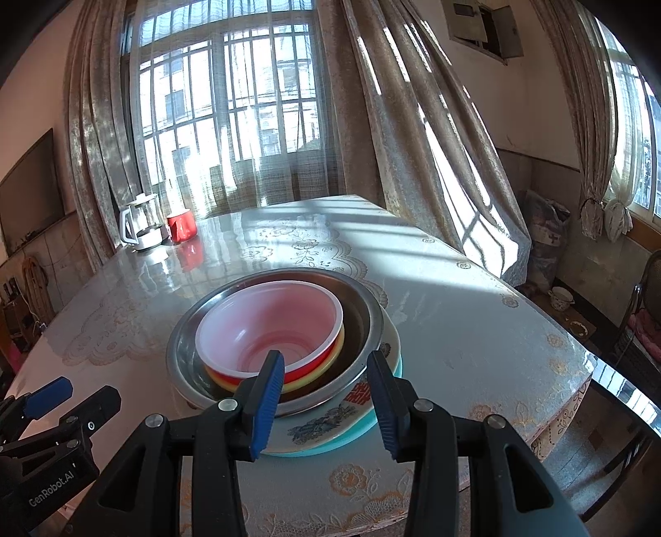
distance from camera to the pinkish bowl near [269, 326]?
23.0 centimeters

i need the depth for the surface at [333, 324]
19.1 centimeters

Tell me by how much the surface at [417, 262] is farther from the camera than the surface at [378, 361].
31.6 centimeters

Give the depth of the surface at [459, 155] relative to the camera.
93.5 centimeters

